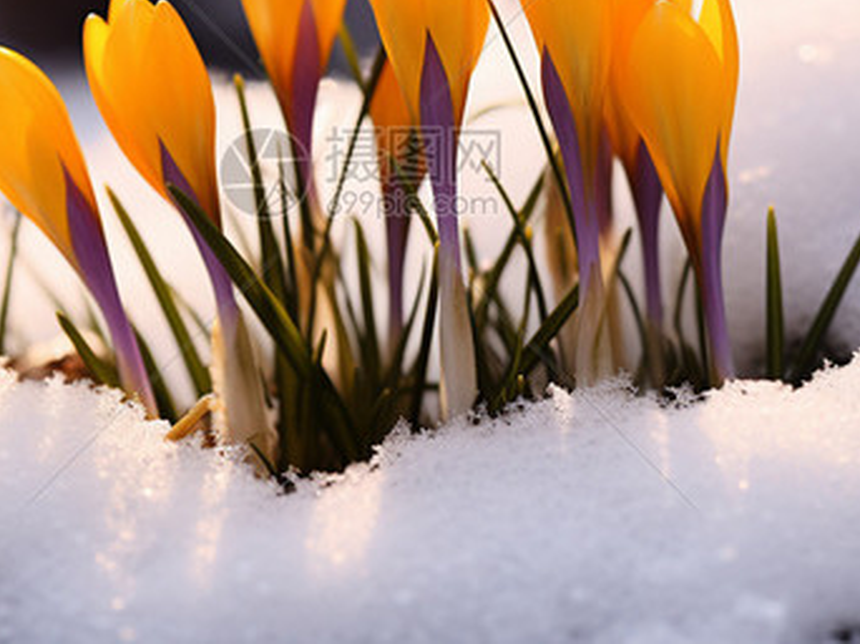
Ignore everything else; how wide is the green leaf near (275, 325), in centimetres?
0.4 cm
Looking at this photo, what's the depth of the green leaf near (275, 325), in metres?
0.258 m
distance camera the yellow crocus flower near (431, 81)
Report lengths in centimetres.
24.9 cm
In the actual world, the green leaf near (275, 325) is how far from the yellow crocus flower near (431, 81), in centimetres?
4.9 cm
